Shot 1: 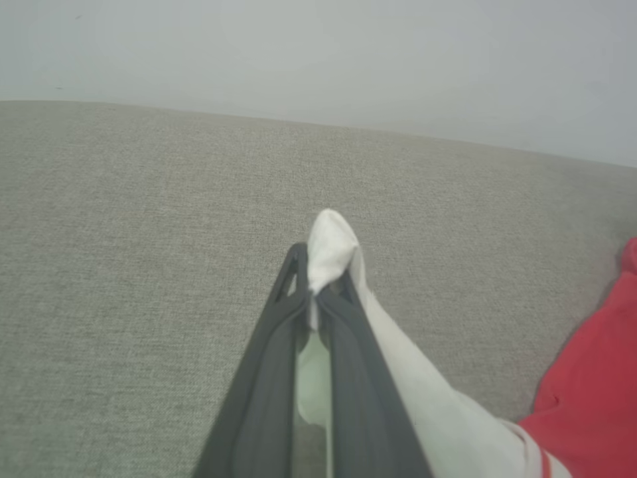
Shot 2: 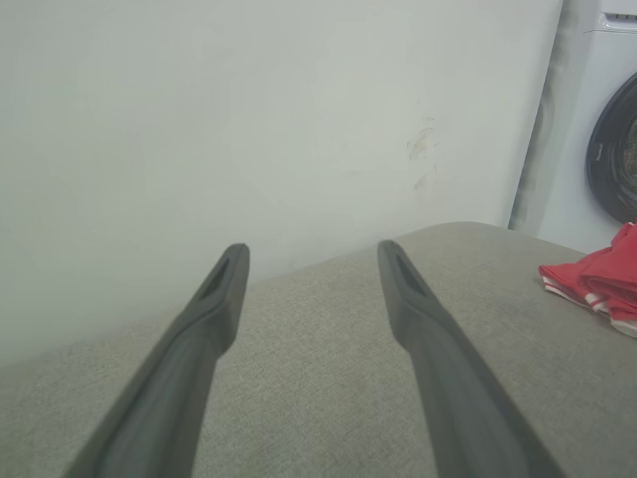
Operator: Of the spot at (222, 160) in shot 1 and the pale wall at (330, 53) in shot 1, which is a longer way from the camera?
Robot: the pale wall at (330, 53) in shot 1
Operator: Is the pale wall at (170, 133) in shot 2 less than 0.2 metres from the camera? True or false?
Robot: false
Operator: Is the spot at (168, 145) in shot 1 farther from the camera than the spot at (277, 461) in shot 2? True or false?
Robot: true
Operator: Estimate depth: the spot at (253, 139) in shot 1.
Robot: around 0.334 metres
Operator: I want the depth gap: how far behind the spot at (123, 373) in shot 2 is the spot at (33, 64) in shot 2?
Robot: around 0.080 metres
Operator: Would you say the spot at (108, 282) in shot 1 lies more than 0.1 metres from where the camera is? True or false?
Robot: true
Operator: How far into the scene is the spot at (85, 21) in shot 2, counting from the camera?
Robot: around 0.343 metres
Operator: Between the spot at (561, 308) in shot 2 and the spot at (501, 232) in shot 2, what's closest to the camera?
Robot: the spot at (561, 308) in shot 2
